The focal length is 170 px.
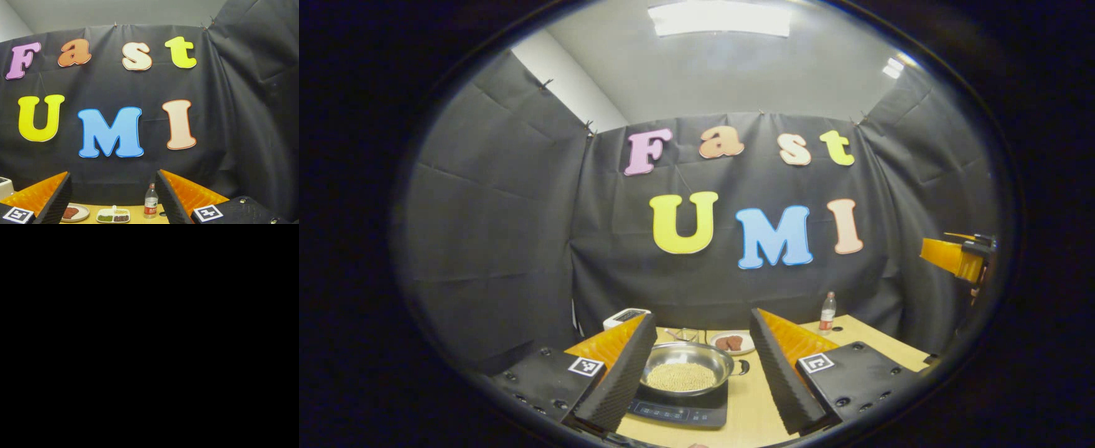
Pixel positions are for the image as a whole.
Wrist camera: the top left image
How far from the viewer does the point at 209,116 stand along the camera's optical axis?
936mm

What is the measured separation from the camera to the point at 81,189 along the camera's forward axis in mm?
771

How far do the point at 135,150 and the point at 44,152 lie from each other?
0.532 metres

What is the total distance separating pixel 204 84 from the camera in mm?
981

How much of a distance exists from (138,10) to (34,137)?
238.4 centimetres

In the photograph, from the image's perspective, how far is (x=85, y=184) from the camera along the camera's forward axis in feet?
2.560

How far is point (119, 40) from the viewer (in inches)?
40.04

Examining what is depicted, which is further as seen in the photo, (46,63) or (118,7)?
(118,7)

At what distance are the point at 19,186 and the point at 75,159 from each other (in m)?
0.476

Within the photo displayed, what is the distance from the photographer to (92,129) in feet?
2.793

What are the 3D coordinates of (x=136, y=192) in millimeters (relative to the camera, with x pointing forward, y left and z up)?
(808, 49, -504)

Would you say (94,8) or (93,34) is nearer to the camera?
(93,34)

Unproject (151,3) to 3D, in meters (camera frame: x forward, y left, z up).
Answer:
(1.938, -0.139, 1.783)

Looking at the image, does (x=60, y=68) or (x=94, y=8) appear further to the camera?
(x=94, y=8)

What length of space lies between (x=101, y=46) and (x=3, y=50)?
881mm

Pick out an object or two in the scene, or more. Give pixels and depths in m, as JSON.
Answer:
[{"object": "plastic bottle", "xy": [150, 208], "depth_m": 0.642}, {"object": "small divided dish", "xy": [113, 217], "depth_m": 0.633}]

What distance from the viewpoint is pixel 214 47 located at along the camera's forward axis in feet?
3.440

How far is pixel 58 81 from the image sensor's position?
2.931ft
